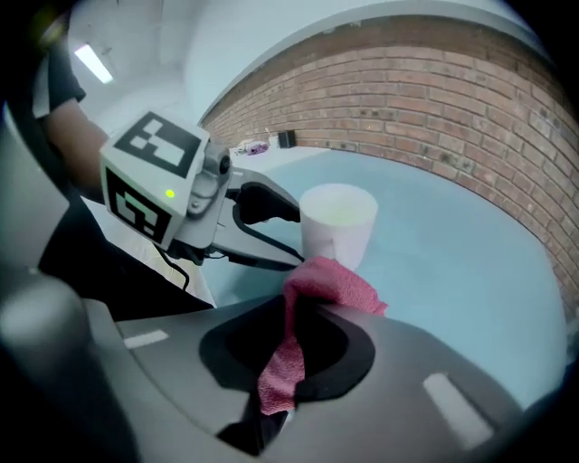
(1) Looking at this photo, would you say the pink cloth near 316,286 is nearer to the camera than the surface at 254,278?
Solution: Yes.
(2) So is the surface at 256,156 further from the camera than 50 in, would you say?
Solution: No.
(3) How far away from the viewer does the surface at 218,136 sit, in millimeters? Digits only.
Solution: 2002
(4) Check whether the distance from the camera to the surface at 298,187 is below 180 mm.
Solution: No.
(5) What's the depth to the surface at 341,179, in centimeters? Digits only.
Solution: 37.9
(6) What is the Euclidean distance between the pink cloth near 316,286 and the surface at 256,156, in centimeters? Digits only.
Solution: 88.6
